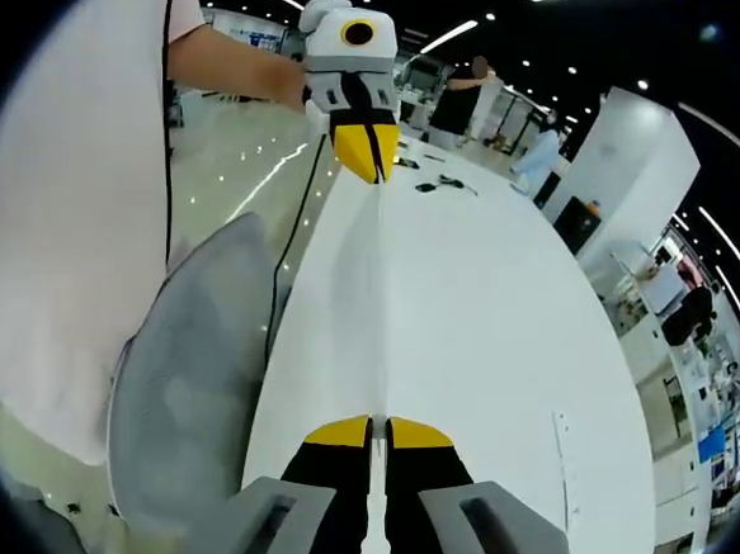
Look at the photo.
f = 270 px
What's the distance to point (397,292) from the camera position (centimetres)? 54.4 centimetres
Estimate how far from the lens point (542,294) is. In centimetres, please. 72.4 centimetres
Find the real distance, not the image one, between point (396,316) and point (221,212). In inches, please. 86.5 inches
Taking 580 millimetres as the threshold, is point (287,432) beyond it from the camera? No
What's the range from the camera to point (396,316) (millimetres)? 497 millimetres
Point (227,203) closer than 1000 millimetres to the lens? No
